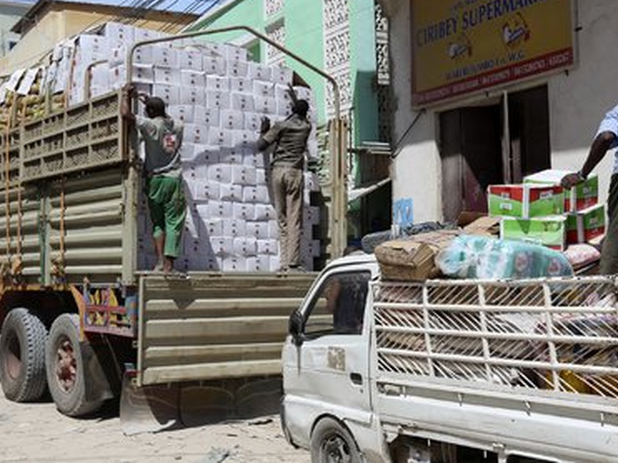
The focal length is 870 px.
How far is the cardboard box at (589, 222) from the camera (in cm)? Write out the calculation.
Edges: (564, 225), (605, 225)
Real span ≈ 25.7 cm
Span in the image = 605 - 564 = 41 px
Depth = focal length · real span / span in the image = 870 · 25.7 / 41 = 545.3 cm
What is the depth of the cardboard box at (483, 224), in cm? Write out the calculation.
Edges: (461, 229), (499, 231)
Real span ≈ 24.4 cm
Span in the image = √((499 - 461)² + (231 - 229)²) = 38 px
Depth = focal length · real span / span in the image = 870 · 24.4 / 38 = 558.6 cm
